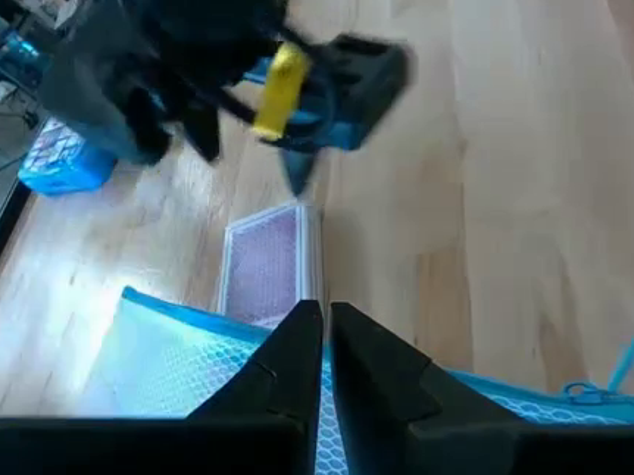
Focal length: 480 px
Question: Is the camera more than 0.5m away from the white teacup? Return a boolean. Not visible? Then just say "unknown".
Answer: unknown

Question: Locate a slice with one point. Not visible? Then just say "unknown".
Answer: unknown

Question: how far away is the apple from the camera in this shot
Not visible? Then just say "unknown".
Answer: unknown

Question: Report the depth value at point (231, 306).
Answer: Point (231, 306) lies at roughly 0.321m from the camera.

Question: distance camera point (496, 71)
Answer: The estimated depth of point (496, 71) from the camera is 0.303m.

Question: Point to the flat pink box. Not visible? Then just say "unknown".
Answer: (269, 265)

